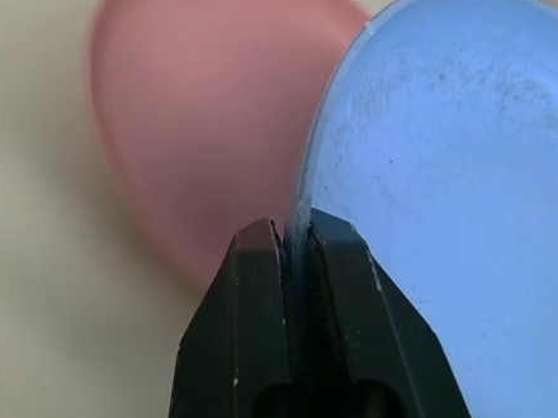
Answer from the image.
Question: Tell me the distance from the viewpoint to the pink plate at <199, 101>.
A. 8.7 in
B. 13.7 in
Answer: A.

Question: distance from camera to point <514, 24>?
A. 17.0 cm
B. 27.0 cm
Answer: A.

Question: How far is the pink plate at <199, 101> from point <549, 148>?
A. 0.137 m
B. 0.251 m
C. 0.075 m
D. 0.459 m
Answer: A.

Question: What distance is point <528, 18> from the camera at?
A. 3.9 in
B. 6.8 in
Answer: B.

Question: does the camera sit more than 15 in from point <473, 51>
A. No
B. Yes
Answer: A.

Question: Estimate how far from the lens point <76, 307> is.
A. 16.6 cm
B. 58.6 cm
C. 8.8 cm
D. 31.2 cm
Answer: A.

